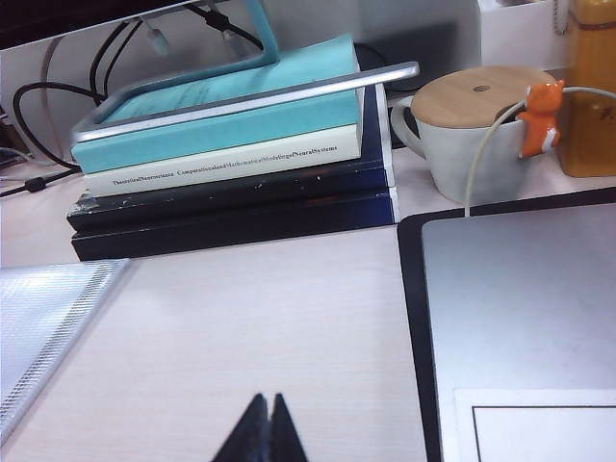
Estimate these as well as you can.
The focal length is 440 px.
### Should the TCP slide left or right to align with the grey laptop near <521, 318>?
right

### Compute the distance along the gripper's forward axis from the finger tips to the grey laptop near <521, 318>. (in meters)
0.108

